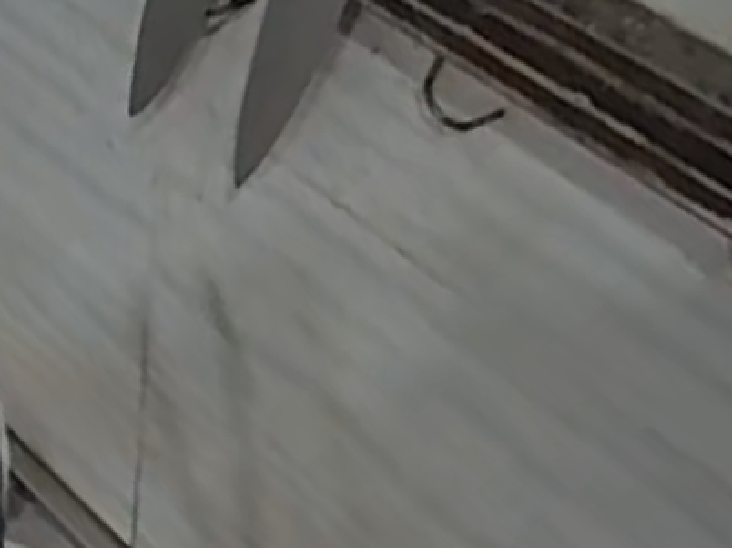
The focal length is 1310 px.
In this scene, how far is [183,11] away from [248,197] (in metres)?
0.10

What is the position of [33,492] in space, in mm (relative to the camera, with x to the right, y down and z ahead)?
(-227, 150, 879)

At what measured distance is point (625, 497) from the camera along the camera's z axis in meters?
0.52

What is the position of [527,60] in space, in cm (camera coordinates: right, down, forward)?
(5.0, -6.7, 42.7)

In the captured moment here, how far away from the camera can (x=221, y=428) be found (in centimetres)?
71.0

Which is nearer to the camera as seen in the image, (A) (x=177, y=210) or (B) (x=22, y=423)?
(A) (x=177, y=210)

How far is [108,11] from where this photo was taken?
61.5 cm

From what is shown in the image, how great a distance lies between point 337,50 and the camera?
51.7cm

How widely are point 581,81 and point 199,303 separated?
0.991 ft

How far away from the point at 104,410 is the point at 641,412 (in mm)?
395

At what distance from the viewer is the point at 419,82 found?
0.49m

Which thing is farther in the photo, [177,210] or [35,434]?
[35,434]

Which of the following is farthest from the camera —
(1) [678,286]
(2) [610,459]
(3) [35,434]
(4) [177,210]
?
(3) [35,434]

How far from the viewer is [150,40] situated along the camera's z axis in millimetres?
556

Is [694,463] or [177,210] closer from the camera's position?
[694,463]

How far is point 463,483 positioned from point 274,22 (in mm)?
223

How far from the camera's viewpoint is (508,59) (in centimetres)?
43.1

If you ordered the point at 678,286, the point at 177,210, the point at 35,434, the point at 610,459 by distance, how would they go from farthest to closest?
the point at 35,434 > the point at 177,210 > the point at 610,459 > the point at 678,286

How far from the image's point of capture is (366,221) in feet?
1.81

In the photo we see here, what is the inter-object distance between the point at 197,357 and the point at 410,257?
0.623 ft

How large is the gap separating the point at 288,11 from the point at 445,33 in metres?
0.08

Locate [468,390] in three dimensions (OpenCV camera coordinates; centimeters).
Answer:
(4.2, 4.9, 55.7)

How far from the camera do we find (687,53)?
1.307ft
